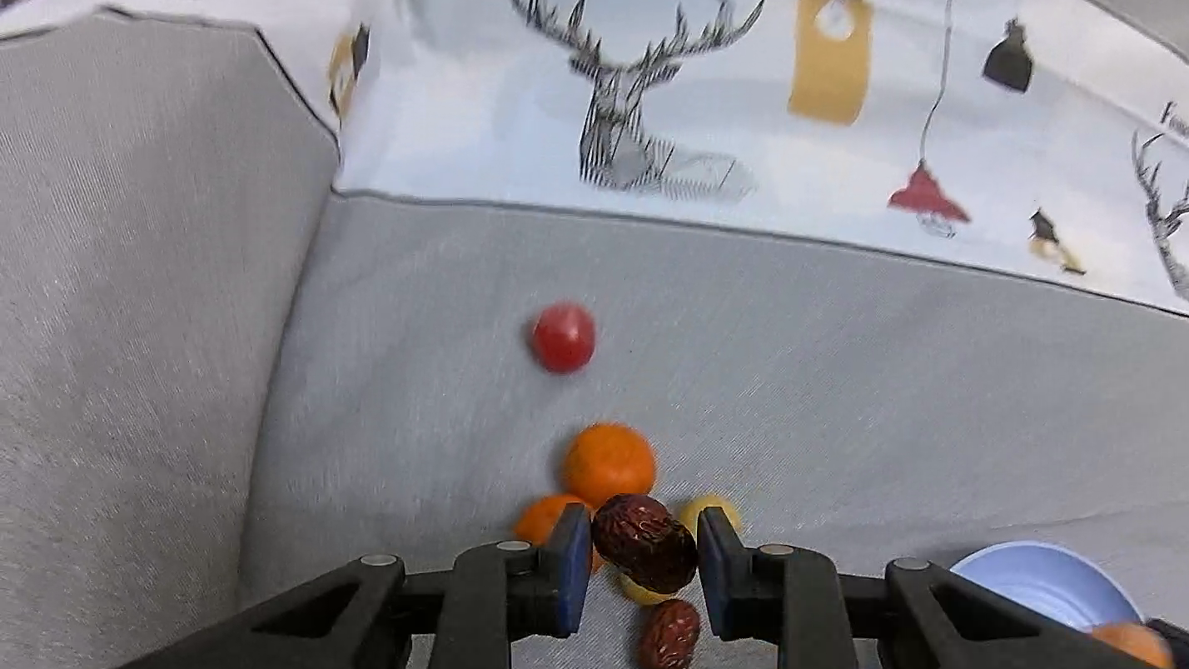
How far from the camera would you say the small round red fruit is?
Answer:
29.4 centimeters
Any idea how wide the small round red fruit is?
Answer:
3.1 centimeters
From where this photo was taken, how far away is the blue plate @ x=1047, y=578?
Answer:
26.6 centimeters
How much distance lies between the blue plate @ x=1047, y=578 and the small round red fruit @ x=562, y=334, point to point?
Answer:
28.4 centimeters
